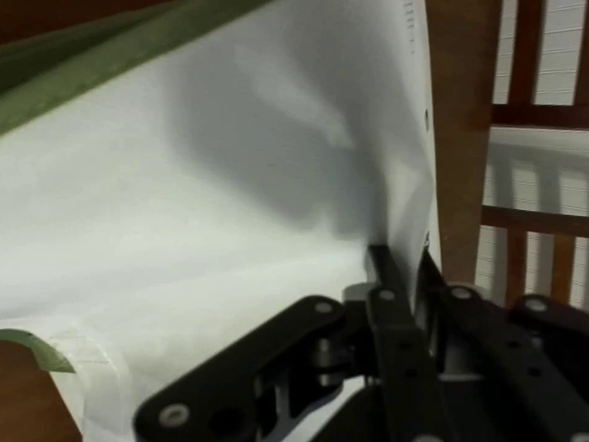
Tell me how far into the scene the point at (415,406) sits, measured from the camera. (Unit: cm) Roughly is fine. 8 centimetres.
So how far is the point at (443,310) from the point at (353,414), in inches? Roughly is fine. 2 inches.
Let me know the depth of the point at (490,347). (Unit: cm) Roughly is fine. 9 centimetres.
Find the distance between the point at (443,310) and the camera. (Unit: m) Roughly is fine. 0.12 metres.
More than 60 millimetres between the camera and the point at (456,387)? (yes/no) Yes.
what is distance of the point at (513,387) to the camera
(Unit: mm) 82 millimetres.
